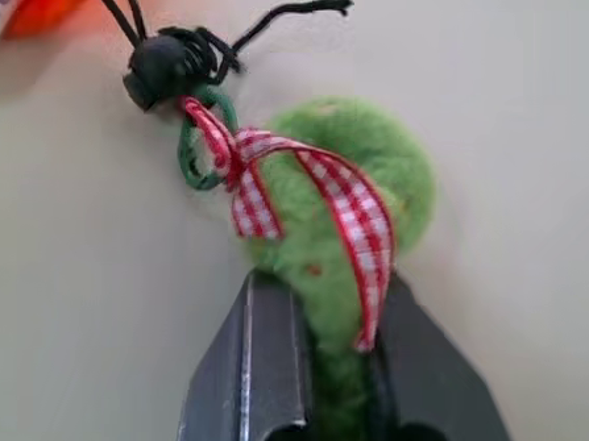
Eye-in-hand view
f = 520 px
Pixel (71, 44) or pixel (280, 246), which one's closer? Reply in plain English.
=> Checking pixel (280, 246) against pixel (71, 44), the one with less depth is pixel (280, 246).
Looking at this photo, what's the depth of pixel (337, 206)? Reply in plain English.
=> Pixel (337, 206) lies at roughly 8.2 centimetres from the camera.
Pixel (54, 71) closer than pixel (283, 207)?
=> no
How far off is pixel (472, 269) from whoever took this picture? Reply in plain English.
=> The estimated depth of pixel (472, 269) from the camera is 10.5 centimetres.
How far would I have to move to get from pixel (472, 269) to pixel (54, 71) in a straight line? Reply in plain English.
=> The Euclidean distance from pixel (472, 269) to pixel (54, 71) measures 11.3 centimetres.
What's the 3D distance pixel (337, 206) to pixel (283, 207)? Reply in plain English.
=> Going straight from pixel (337, 206) to pixel (283, 207) covers 0.9 centimetres.
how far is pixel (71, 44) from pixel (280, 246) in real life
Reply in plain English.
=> The distance from pixel (280, 246) to pixel (71, 44) is 9.5 centimetres.
